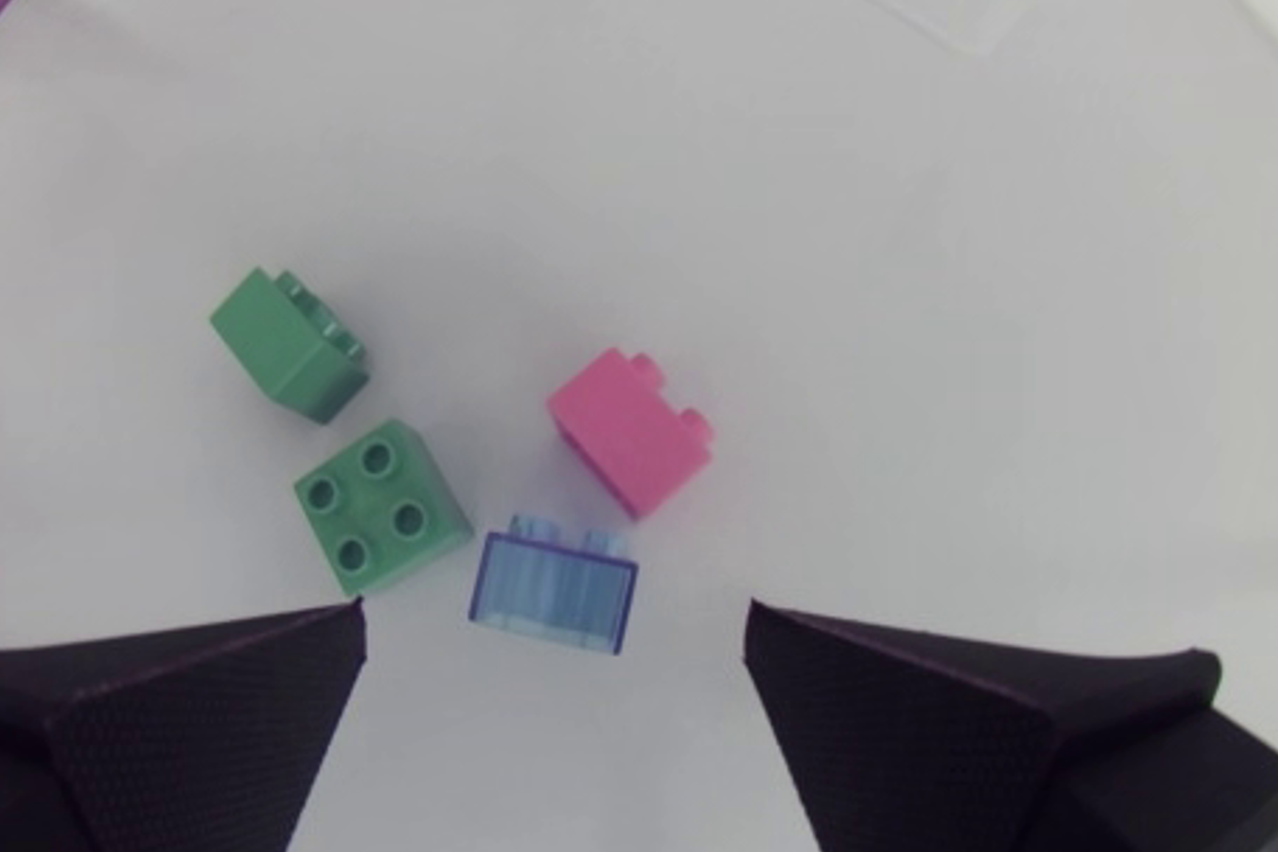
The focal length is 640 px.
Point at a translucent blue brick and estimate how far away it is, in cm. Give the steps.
Position in the image: (553, 589)
Opposite edges: (480, 564), (630, 599)
Span in the image = √((630 − 480)² + (599 − 564)²) = 154 px
Real span ≈ 3.1 cm
Distance from the camera = focal length × real span ÷ span in the image = 640 × 3.1 ÷ 154 = 12.9 cm
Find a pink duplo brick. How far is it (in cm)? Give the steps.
Position in the image: (634, 441)
Opposite edges: (584, 370), (681, 483)
Span in the image = √((681 − 584)² + (483 − 370)²) = 149 px
Real span ≈ 3.1 cm
Distance from the camera = focal length × real span ÷ span in the image = 640 × 3.1 ÷ 149 = 13.3 cm
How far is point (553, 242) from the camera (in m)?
0.169
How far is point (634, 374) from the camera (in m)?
0.131
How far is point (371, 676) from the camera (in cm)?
15.6
